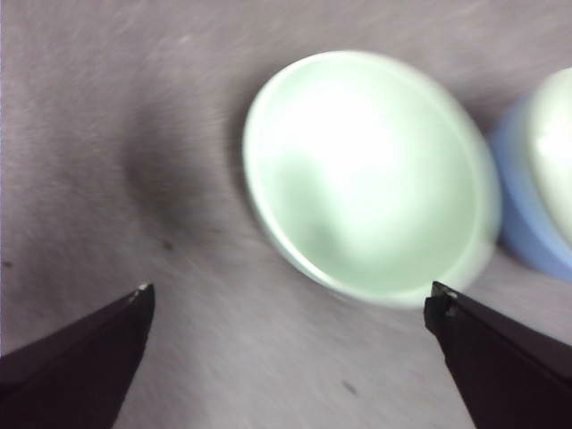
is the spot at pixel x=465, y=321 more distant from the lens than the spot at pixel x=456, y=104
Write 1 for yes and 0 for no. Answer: 0
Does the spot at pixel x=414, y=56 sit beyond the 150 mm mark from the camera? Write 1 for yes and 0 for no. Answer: 1
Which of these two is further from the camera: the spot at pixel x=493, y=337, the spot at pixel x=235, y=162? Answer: The spot at pixel x=235, y=162.
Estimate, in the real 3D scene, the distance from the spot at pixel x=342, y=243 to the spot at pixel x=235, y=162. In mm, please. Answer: 84 mm.
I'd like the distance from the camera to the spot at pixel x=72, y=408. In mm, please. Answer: 90 mm.
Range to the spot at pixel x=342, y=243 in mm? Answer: 250 mm.
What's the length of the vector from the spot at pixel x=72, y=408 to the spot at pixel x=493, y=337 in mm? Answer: 98 mm.
